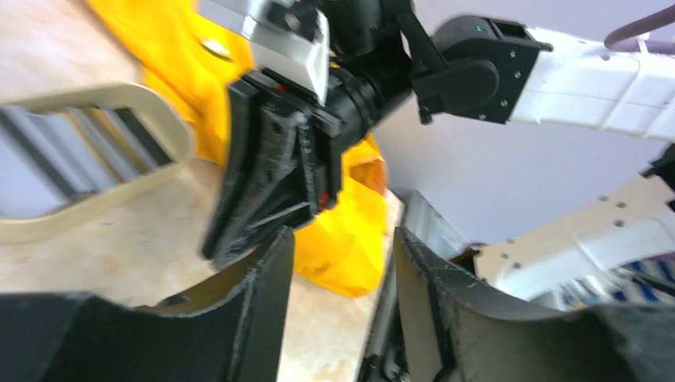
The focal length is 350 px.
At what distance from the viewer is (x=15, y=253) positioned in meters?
0.255

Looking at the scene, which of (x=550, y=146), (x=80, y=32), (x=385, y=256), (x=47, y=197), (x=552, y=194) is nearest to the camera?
(x=47, y=197)

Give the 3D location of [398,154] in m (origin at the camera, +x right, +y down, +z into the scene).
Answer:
(0.127, -0.077, 0.719)

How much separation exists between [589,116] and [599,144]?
0.449 metres

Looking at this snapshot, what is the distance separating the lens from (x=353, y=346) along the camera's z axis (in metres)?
0.419

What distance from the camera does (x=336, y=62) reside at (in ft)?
0.809

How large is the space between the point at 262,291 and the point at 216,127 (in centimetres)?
33.8

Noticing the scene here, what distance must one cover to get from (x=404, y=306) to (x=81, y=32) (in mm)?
468

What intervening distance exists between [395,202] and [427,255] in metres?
0.568

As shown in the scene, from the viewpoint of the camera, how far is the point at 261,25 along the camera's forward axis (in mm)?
166

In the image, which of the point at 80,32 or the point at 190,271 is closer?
the point at 190,271

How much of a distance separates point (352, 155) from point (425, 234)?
272 millimetres

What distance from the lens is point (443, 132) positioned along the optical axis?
26.30 inches

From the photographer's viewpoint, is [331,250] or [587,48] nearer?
[587,48]

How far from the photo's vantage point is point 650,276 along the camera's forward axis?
1.009 metres

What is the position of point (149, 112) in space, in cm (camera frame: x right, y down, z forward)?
(-20.1, -8.4, 36.9)

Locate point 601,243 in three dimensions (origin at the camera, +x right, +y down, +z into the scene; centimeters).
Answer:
(25.8, 5.2, 33.0)

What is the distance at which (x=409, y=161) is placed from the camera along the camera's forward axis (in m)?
0.720

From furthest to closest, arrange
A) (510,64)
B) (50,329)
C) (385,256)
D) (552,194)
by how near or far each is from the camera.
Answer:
(552,194) → (385,256) → (510,64) → (50,329)

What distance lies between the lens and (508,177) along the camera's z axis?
67.4cm

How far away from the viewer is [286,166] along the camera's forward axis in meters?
0.207

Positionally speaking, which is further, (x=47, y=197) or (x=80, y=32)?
(x=80, y=32)

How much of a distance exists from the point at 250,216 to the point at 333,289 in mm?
244
